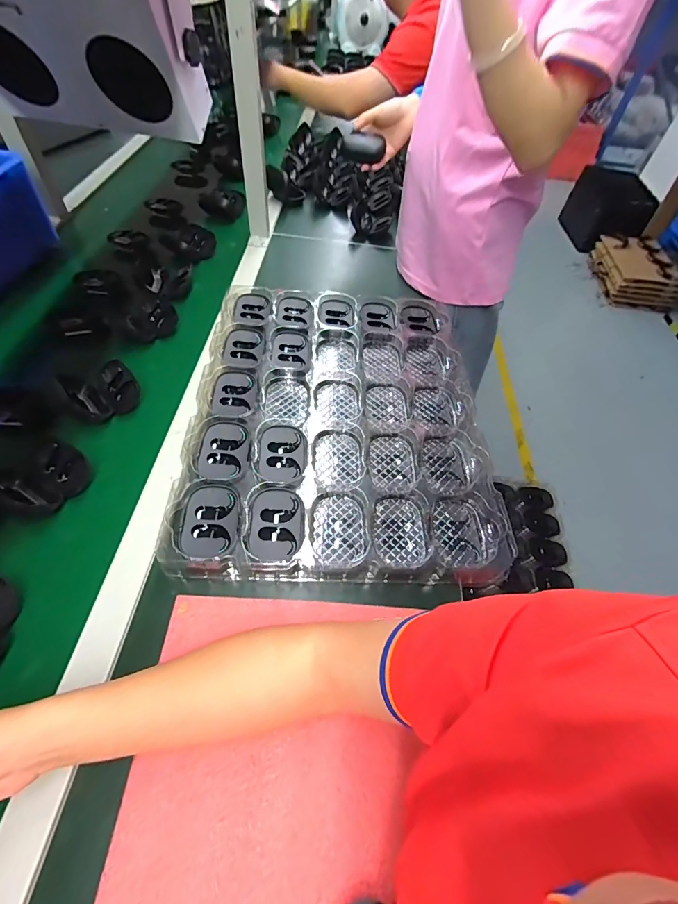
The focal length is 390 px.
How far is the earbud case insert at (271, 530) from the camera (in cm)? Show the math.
Opposite edges: (274, 488), (274, 563)
Actual span ≈ 8.6 cm
Span in pixels = 563 - 488 = 75 px
Depth = focal length · actual span / span in pixels = 390 · 8.6 / 75 = 44.7 cm
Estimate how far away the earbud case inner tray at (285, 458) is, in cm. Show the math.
Opposite edges: (281, 425), (281, 483)
Actual span ≈ 7.5 cm
Span in pixels = 483 - 425 = 58 px
Depth = focal length · actual span / span in pixels = 390 · 7.5 / 58 = 50.4 cm
